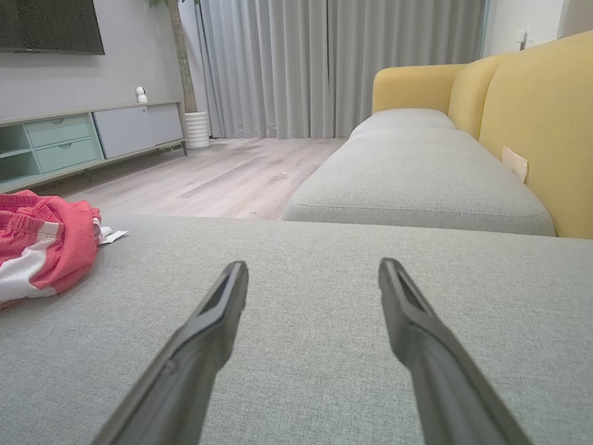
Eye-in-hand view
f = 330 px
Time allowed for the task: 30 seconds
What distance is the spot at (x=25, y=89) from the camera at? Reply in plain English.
Measured from the camera, the spot at (x=25, y=89) is 220.3 cm away.

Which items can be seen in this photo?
The photo shows a yellow and grey sofa, a red and white garment, a low cabinet, a television, a potted plant, curtains and two gripper fingers.

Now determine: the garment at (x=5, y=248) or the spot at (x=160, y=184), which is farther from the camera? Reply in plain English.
Of the pair the garment at (x=5, y=248) and the spot at (x=160, y=184), the one farther out is the spot at (x=160, y=184).

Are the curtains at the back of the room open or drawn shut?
Drawn shut

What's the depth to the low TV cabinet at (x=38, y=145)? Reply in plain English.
From the look of it, the low TV cabinet at (x=38, y=145) is 195.5 cm from the camera.

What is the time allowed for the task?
30 seconds

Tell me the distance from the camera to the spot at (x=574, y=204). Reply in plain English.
The distance from the camera to the spot at (x=574, y=204) comes out to 57.4 cm.

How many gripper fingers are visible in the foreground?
Two

